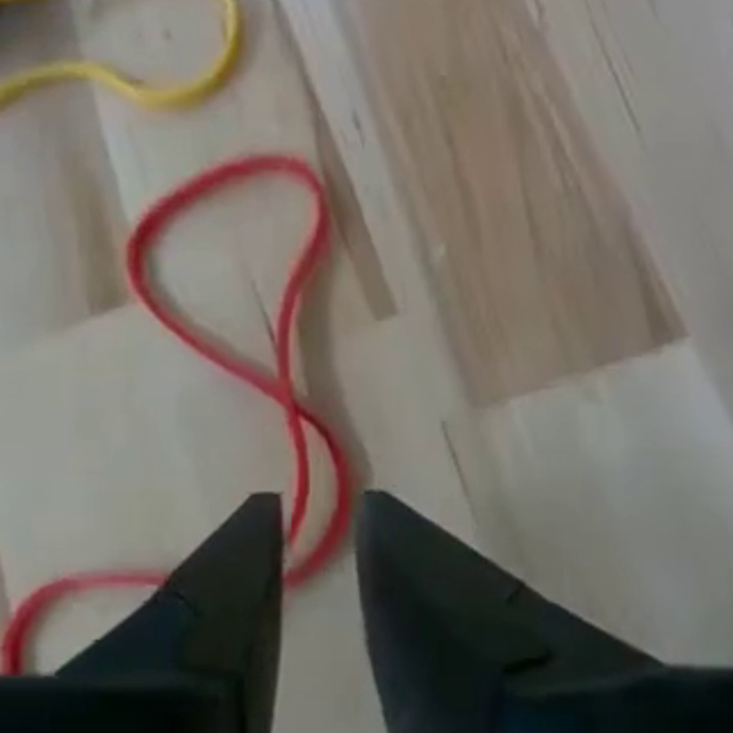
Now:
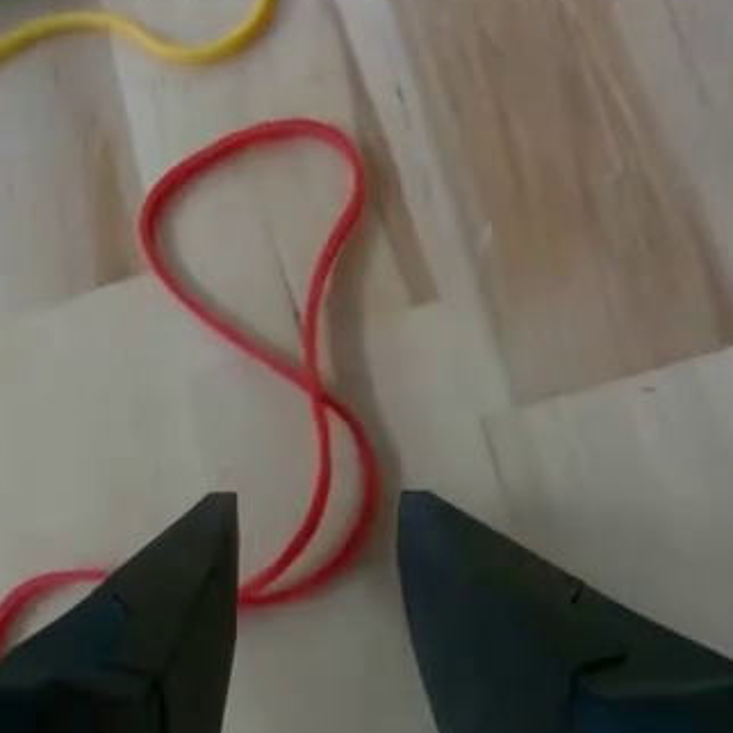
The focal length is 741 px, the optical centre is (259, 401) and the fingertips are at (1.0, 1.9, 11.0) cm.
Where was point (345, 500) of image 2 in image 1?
[322, 501]
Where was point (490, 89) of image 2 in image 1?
[439, 118]
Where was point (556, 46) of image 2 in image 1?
[498, 73]
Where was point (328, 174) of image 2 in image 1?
[294, 203]
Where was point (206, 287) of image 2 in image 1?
[187, 310]
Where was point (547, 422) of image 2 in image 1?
[500, 421]
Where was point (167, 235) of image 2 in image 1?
[151, 264]
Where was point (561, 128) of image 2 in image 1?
[504, 151]
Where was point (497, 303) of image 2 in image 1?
[451, 315]
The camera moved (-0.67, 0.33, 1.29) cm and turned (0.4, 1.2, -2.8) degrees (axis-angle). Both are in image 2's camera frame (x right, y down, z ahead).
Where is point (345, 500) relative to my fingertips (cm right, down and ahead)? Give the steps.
In image 1: (322, 501)
Lens distortion: small
Corrected for the turn = (322, 501) rotated by (-0.4, -1.2, 2.8) degrees = (301, 509)
Parallax in x = 301 - 345 = -44 px
Pixels from centre = 301 - 259 = 42 px
Depth = (focal length * move right - pixels from centre * move ahead) / parallax = (741 * (-0.67) - 42 * 1.29) / (-44) = (-496.47 - 54.18) / (-44) = -550.65 / (-44) = 12.5 cm
Right of the camera = (x - centre x) * depth / focal length = (345 - 259) * 12.5 / 741 = 1.5 cm
Down from the camera = (y - centre y) * depth / focal length = (500 - 401) * 12.5 / 741 = 1.7 cm
From the fingertips = (right, down, depth) - fingertips = (1.5, 1.7, 12.5) - (1.0, 1.9, 11.0) = (0.5, -0.2, 1.5) cm
Between the fingers? no
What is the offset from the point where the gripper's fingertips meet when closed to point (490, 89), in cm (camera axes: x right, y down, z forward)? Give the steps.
In image 1: (439, 118)
Lens distortion: small
Corrected for the turn = (439, 118) rotated by (-0.4, -1.2, 2.8) degrees = (436, 134)
Parallax in x = 436 - 490 = -54 px
Pixels from centre = 436 - 259 = 177 px
Depth = (focal length * move right - pixels from centre * move ahead) / parallax = (741 * (-0.67) - 177 * 1.29) / (-54) = (-496.47 - 228.33) / (-54) = -724.8 / (-54) = 13.4 cm
Right of the camera = (x - centre x) * depth / focal length = (490 - 259) * 13.4 / 741 = 4.2 cm
Down from the camera = (y - centre y) * depth / focal length = (89 - 401) * 13.4 / 741 = -5.6 cm
From the fingertips = (right, down, depth) - fingertips = (4.2, -5.6, 13.4) - (1.0, 1.9, 11.0) = (3.2, -7.5, 2.4) cm
Between the fingers? no
